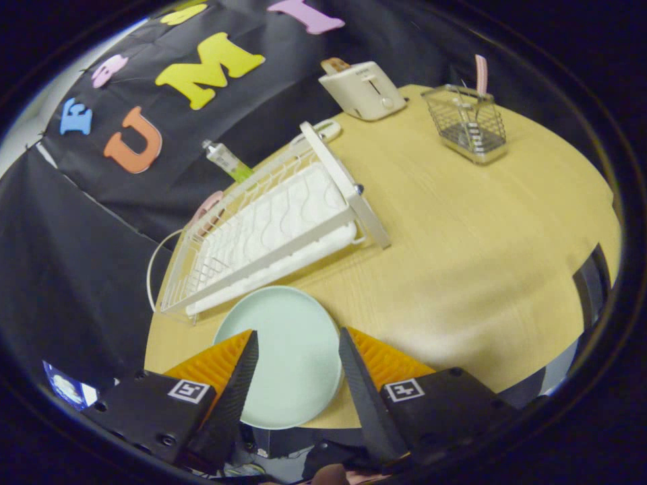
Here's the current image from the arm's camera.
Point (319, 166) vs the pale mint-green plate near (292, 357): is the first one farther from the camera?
yes
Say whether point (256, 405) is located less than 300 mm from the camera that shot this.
yes
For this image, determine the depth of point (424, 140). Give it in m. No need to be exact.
about 0.30 m
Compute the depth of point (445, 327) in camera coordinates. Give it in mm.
about 142 mm
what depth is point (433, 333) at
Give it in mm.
about 145 mm
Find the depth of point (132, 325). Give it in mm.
about 571 mm
